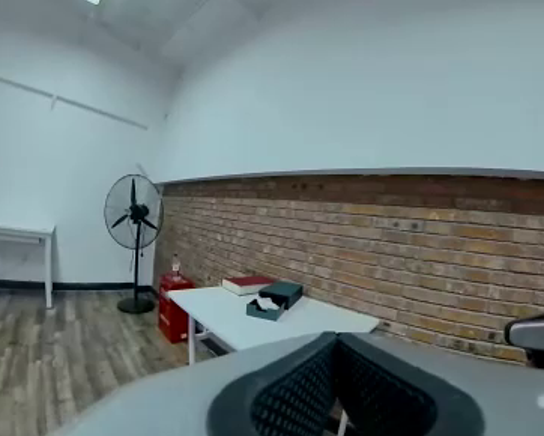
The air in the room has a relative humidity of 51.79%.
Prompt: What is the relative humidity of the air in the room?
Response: 51.79%

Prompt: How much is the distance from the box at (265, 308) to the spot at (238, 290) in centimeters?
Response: around 26.8 centimetres

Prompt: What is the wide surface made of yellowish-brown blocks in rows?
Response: A brick wall.

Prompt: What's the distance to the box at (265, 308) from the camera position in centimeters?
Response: around 91.5 centimetres

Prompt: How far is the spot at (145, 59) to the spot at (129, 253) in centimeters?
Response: around 258.0 centimetres

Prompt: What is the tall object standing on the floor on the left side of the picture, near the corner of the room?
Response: It is a black pedestal fan.

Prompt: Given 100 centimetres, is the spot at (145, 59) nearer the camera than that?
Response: no

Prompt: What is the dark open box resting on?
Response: The dark open box is on a white table.

